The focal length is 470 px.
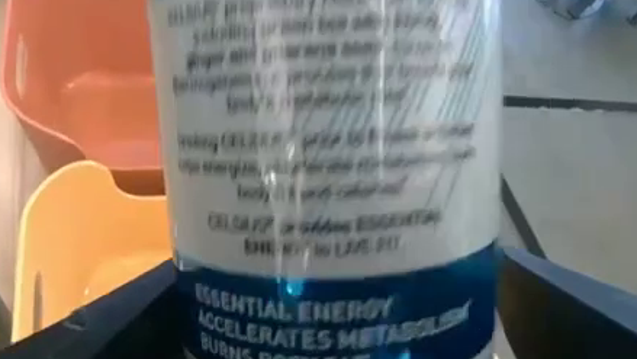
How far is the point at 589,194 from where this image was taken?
2017 millimetres

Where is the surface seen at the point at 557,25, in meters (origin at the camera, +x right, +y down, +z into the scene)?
(1.446, -0.928, 2.860)

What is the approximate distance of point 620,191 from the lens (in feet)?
6.86

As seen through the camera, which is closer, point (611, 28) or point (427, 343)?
point (427, 343)

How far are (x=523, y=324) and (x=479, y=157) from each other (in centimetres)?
4.1

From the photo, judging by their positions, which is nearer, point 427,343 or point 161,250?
point 427,343

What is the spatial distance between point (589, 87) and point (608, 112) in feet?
0.56

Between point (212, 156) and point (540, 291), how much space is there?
6.4 cm

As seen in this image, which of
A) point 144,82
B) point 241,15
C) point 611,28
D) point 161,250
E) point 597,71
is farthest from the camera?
point 611,28

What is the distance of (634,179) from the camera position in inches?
85.82

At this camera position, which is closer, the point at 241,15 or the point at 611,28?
the point at 241,15

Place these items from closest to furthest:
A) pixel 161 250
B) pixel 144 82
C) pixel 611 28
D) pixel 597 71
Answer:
pixel 161 250 → pixel 144 82 → pixel 597 71 → pixel 611 28

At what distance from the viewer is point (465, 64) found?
0.229ft

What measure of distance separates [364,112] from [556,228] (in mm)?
1991

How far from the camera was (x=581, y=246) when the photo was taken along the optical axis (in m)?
1.81

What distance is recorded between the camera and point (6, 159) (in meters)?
0.40

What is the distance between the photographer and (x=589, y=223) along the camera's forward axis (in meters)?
1.90

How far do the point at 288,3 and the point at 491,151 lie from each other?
39mm

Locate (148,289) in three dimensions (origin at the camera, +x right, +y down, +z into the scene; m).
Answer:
(-0.029, 0.019, 0.080)

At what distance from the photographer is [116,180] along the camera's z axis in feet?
1.07

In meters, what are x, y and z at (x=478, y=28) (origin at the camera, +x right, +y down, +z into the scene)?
(0.024, -0.022, 0.071)

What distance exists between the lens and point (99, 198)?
1.026ft

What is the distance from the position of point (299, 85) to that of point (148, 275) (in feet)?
0.16
